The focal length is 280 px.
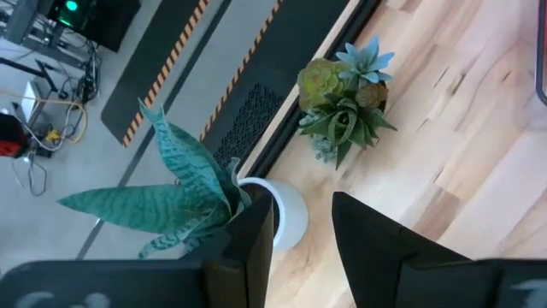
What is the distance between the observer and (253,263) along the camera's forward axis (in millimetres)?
65

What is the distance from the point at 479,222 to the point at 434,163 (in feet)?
0.245

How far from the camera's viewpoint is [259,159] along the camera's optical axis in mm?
410

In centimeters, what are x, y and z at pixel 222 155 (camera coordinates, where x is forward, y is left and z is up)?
(82.2, 15.9, 0.5)

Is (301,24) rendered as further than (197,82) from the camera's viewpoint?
No

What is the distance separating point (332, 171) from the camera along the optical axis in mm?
376

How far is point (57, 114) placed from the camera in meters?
2.566

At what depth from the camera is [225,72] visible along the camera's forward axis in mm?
1649

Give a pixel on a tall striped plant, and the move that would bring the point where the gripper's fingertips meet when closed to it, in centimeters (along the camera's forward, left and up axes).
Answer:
[286,215], offset (21.7, -0.2, -4.9)

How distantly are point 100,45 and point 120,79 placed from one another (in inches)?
13.72

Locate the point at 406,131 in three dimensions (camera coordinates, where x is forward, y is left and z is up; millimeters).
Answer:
(340, -160, 32)

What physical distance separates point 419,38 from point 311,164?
214 mm

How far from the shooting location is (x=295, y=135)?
41.0cm

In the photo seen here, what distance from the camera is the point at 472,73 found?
1.039ft

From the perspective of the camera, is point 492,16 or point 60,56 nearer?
point 492,16

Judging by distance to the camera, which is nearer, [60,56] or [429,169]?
[429,169]

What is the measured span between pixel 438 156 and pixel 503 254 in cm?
11.5

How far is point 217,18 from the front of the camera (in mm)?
1749
